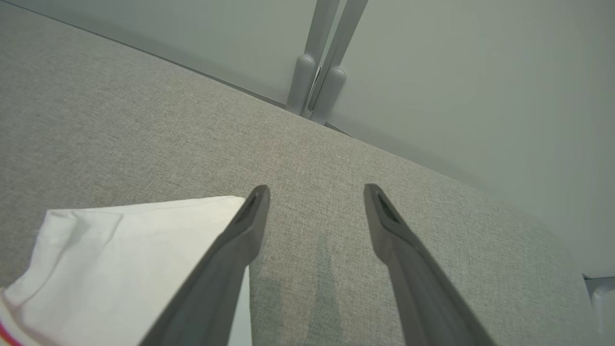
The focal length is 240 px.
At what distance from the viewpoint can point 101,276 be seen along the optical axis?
0.139 meters

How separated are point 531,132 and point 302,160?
0.493 m

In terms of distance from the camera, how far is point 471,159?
1.735 feet

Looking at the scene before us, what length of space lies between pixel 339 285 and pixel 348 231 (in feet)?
0.143

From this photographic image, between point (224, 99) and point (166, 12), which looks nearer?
point (224, 99)

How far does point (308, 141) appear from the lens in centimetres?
24.6

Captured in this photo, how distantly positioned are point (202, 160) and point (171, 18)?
46.0 centimetres

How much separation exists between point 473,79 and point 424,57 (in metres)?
0.098

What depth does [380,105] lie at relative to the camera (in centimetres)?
50.8

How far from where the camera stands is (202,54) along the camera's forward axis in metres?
0.533

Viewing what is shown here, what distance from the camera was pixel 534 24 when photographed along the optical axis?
32.7 cm

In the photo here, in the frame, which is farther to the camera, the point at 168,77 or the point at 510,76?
the point at 510,76

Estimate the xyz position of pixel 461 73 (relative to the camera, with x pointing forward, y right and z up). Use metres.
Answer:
(0.411, 0.276, 0.174)

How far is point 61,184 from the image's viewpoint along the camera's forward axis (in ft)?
0.510

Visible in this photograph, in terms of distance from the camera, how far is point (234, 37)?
1.564 ft

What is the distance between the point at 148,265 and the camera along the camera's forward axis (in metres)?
0.148

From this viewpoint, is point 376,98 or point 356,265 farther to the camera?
point 376,98

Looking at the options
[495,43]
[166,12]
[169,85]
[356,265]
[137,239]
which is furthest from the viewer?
[166,12]

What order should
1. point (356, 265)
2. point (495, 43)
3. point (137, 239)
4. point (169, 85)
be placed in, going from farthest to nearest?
point (495, 43) → point (169, 85) → point (356, 265) → point (137, 239)

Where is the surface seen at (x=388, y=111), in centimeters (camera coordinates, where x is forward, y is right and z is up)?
(51.4, 18.1, 13.0)

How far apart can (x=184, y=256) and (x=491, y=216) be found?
325 mm

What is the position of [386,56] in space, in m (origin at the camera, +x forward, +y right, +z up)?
(0.426, 0.146, 0.208)

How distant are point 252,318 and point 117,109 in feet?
0.650
